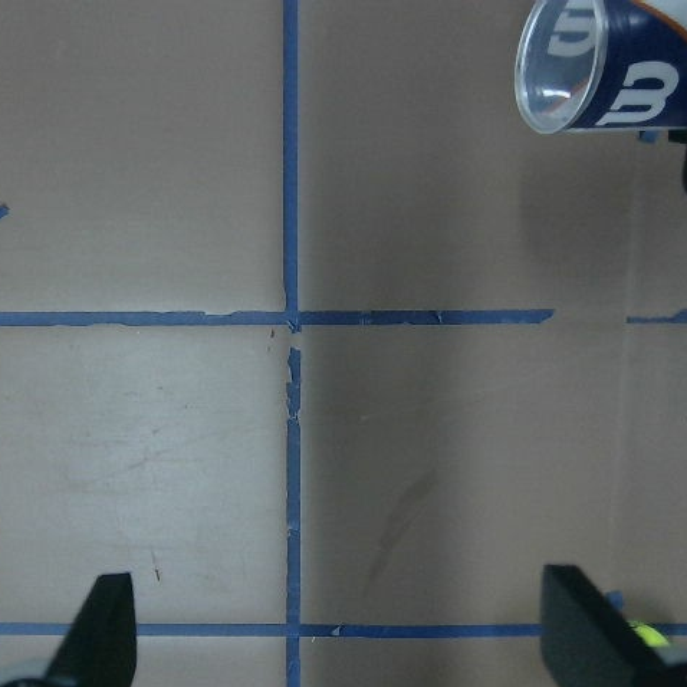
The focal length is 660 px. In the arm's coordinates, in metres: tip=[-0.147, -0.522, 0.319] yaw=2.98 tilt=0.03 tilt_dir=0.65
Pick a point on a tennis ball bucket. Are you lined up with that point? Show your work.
Tennis ball bucket: pixel (601, 63)
Spot straight below the gripper: (307, 370)
Offset right in the picture ≈ 0.136 m
Offset up in the picture ≈ 0.169 m
Picture right, in the arm's axes = (cos(yaw), sin(yaw)) = (cos(2.98), sin(2.98)) = (-0.987, 0.161)
Picture up, in the arm's axes = (-sin(yaw), cos(yaw)) = (-0.161, -0.987)
Move = offset right × picture right + offset up × picture up = 0.136 × (-0.987, 0.161) + 0.169 × (-0.161, -0.987) = (-0.161, -0.145) m
New position = tip + move = (-0.147, -0.522) + (-0.161, -0.145) = (-0.308, -0.667) m
Distance to move = √((-0.161)² + (-0.145)²) = 0.217 m
Lined up (within 0.02 m)? 0.217 ≥ 0.02, so no
